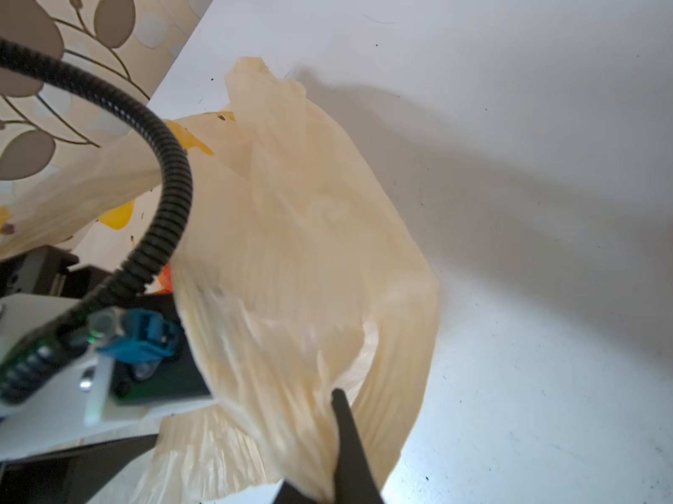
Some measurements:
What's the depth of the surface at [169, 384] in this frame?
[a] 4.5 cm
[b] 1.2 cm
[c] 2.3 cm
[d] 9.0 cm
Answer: d
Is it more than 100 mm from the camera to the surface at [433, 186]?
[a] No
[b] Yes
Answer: b
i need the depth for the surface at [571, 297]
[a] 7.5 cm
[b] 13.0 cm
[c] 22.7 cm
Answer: c
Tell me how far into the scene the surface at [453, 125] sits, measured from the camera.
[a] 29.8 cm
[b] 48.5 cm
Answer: a
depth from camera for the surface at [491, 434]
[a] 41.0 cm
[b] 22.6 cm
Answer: b
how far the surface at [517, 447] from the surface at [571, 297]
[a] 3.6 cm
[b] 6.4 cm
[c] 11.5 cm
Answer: c
